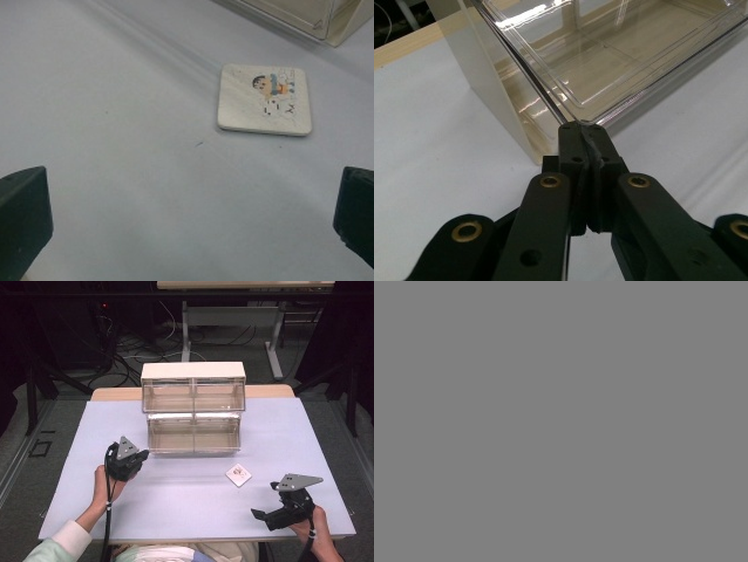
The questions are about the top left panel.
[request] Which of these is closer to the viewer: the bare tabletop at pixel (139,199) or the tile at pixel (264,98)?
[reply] the bare tabletop
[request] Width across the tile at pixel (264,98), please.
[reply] 5.7 cm
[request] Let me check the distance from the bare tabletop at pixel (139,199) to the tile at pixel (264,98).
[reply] 10.6 cm
